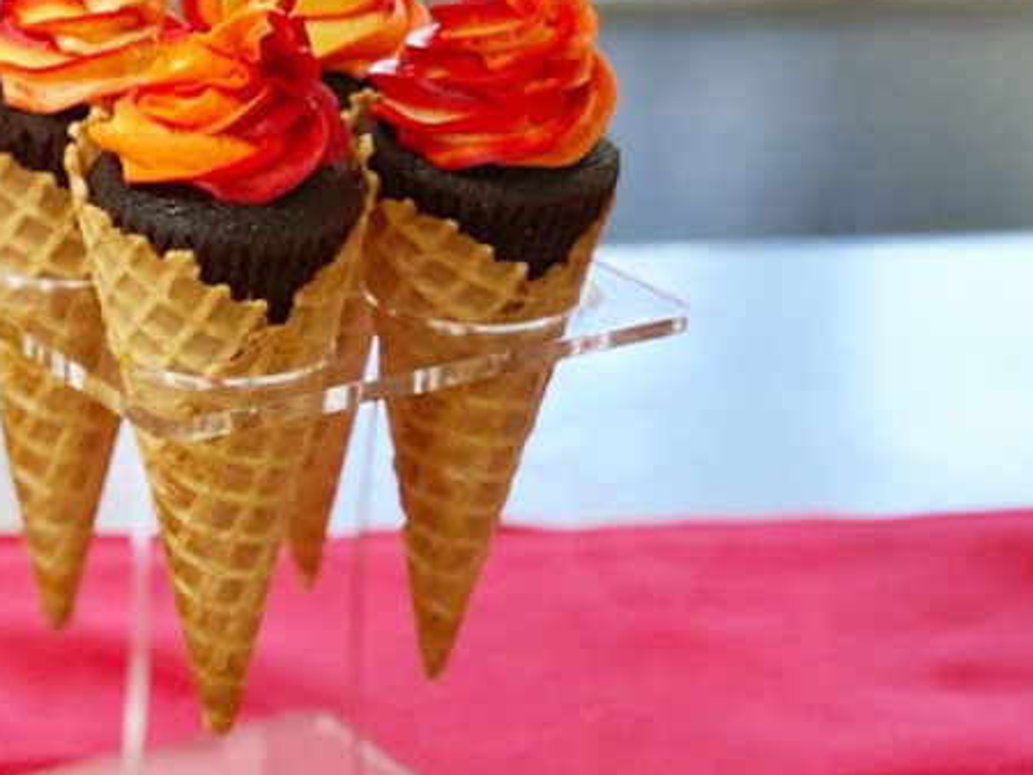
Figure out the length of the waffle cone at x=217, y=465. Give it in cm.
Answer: 14.4 cm, roughly.
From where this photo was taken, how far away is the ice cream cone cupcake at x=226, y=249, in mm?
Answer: 1049 mm.
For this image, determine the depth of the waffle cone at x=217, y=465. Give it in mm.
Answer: The depth is 1093 mm.
